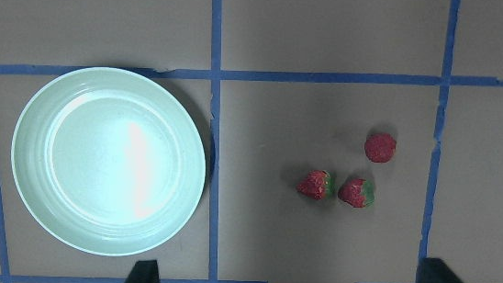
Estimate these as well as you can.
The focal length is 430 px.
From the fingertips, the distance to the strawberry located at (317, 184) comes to 11.1 inches.
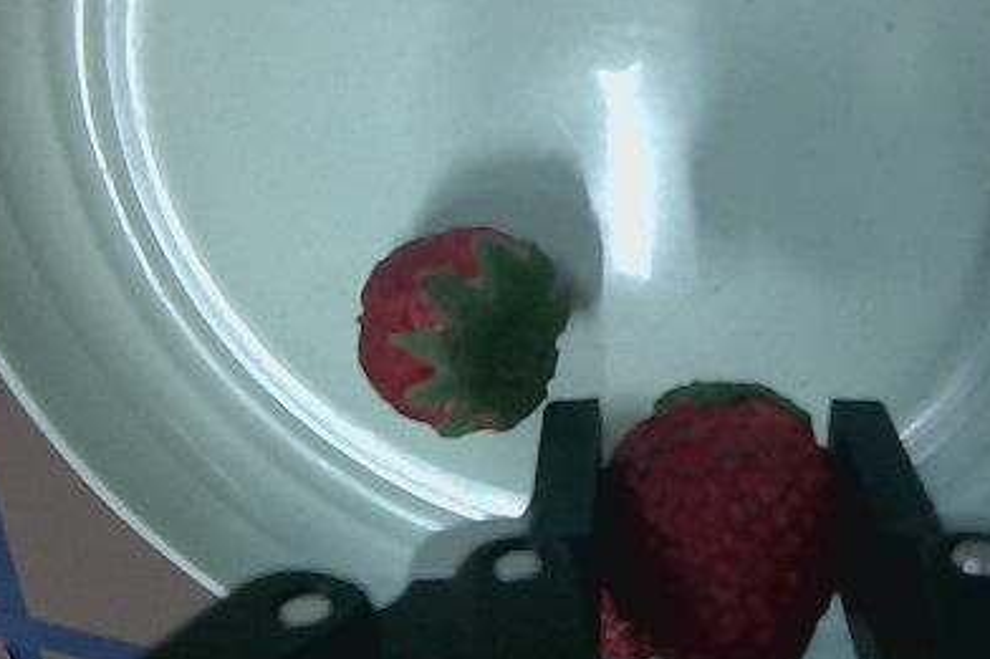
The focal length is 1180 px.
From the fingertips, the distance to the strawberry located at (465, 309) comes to 1.6 inches.
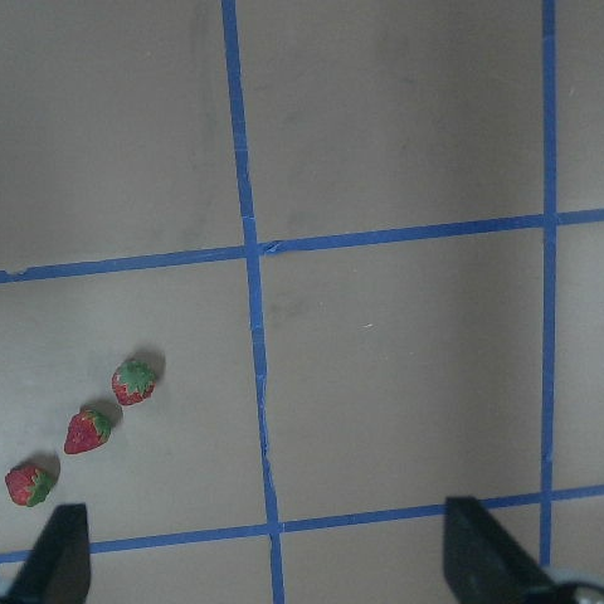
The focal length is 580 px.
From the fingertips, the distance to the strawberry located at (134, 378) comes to 11.7 inches.
